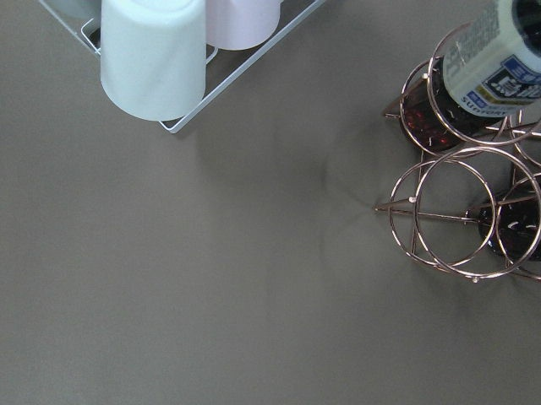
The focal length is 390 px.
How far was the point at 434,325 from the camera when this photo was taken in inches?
14.38

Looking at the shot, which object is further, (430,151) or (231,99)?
(231,99)

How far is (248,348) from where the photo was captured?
366 millimetres

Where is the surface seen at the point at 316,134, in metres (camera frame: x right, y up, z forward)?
(0.043, 0.067, 0.374)

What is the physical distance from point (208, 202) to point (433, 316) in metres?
0.24

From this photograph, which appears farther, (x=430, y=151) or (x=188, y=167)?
(x=188, y=167)

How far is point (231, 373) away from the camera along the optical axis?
365 millimetres

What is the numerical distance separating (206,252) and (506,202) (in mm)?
272

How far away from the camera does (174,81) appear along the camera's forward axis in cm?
25.4

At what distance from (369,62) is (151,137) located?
0.22 metres

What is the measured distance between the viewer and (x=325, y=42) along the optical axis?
378 millimetres

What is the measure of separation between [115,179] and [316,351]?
24.9 centimetres

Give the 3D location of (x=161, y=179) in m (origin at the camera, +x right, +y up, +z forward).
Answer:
(-0.104, 0.024, 0.373)

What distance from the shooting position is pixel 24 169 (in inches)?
14.76

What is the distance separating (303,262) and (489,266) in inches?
6.84

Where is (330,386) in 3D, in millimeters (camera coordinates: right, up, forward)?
(56, -168, 364)

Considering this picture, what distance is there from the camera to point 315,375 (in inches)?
14.34

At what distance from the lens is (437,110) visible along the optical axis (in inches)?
10.67

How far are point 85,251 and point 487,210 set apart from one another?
376mm

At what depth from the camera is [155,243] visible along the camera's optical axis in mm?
371
